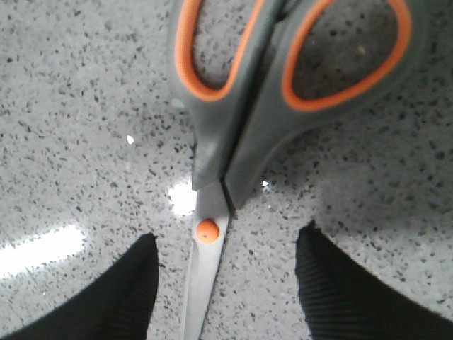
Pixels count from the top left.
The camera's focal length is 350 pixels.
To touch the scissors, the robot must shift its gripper 0 cm to the right, 4 cm up and 3 cm forward.
